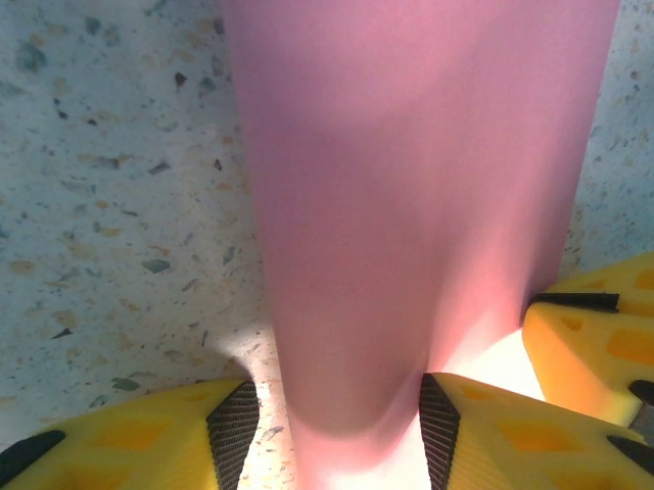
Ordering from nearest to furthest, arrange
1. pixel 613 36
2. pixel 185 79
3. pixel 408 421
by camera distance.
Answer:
pixel 185 79 → pixel 613 36 → pixel 408 421

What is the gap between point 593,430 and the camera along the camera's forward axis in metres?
0.063

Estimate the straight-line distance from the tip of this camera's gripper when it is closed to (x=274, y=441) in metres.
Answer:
0.023

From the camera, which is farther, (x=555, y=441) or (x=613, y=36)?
(x=613, y=36)

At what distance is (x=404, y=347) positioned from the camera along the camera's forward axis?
0.095m

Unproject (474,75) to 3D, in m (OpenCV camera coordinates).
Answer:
(0.028, -0.032, 0.074)

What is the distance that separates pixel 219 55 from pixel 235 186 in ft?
0.069

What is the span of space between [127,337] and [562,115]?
0.339ft

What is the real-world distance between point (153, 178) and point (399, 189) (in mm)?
44

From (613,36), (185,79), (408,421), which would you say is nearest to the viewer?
(185,79)

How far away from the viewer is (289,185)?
0.070 m

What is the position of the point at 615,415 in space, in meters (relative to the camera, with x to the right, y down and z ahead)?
(0.058, 0.035, 0.079)

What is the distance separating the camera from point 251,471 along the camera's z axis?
102 millimetres

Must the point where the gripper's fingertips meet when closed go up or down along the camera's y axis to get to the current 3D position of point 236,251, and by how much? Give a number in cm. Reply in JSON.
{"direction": "up", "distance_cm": 3.3}

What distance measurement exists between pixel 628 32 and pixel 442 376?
0.088 meters

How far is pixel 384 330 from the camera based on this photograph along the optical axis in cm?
9.0

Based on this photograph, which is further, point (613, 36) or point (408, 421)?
point (408, 421)

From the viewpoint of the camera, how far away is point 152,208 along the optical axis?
66 mm

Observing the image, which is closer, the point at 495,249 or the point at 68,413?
the point at 68,413

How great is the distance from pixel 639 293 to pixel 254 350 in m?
0.096

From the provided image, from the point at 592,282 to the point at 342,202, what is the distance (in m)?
0.081

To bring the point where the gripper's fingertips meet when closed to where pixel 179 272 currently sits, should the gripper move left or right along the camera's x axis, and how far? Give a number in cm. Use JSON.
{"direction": "left", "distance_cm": 2.8}

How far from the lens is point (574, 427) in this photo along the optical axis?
0.209 ft

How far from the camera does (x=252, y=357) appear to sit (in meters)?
0.087

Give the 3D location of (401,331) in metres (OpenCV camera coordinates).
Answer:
(0.017, 0.020, 0.092)

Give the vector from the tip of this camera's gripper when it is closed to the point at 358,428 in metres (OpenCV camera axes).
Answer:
(0.007, 0.012, 0.007)

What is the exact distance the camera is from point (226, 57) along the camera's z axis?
0.061 metres
